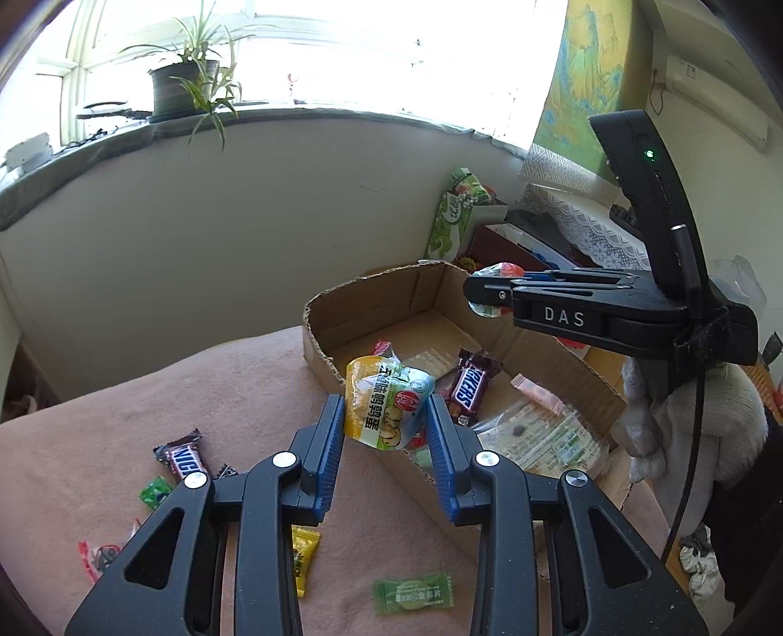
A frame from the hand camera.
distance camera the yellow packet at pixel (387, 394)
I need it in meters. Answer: 0.113 m
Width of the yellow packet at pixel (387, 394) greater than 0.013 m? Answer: yes
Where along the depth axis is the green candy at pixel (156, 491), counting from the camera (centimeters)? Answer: 13.6 cm
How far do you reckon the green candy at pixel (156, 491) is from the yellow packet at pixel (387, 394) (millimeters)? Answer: 181 mm
